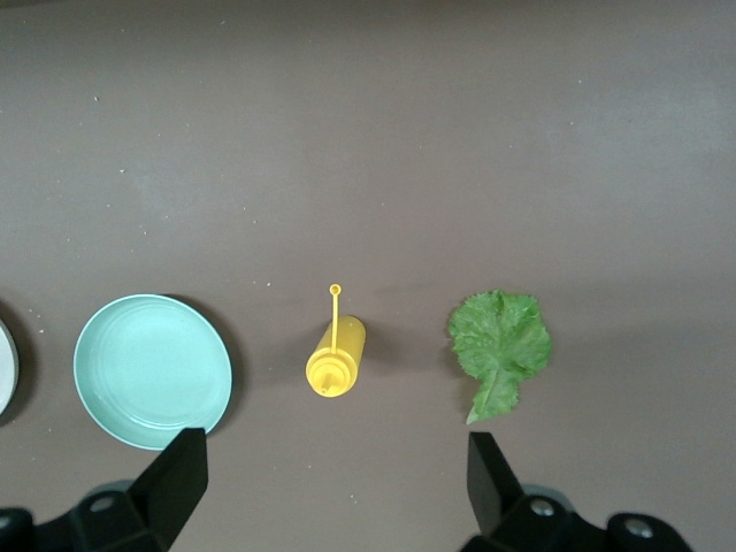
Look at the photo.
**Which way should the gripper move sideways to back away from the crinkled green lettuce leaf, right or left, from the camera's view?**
Left.

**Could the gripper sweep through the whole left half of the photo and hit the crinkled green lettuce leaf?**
No.

